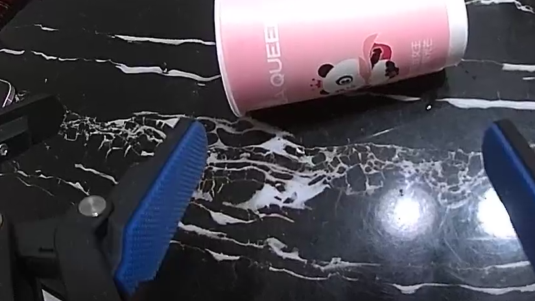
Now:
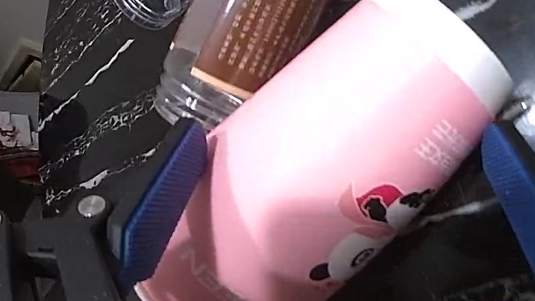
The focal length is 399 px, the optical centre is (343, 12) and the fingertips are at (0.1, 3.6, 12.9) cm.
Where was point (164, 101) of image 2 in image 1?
out of view
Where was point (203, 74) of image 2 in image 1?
out of view
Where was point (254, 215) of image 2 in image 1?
[310, 21]
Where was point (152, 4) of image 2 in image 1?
out of view
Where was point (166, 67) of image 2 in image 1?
out of view
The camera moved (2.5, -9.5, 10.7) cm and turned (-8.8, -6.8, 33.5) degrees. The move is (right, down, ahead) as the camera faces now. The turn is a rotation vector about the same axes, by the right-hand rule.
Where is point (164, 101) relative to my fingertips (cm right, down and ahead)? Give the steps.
Match in image 1: out of view, so can't triangulate
Depth by eye ≈ 16.8 cm
Right of the camera ≈ -8.3 cm
Down from the camera ≈ 4.1 cm
Offset = (right, down, depth) - fingertips = (-8.3, 4.1, 16.8) - (0.1, 3.6, 12.9) = (-8.4, 0.5, 3.9) cm
Between the fingers? no
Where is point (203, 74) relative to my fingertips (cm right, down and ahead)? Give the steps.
Match in image 1: out of view, so can't triangulate
Depth by eye ≈ 15.8 cm
Right of the camera ≈ -5.9 cm
Down from the camera ≈ 2.6 cm
Offset = (right, down, depth) - fingertips = (-5.9, 2.6, 15.8) - (0.1, 3.6, 12.9) = (-6.0, -1.0, 2.9) cm
Between the fingers? no
